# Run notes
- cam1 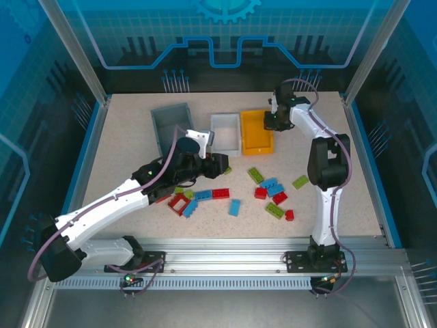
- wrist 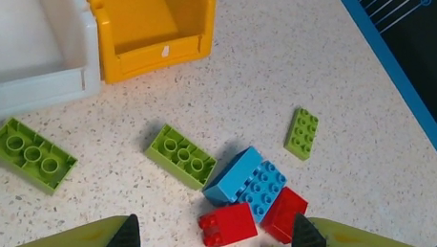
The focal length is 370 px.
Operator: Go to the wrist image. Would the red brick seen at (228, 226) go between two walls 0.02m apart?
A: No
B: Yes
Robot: A
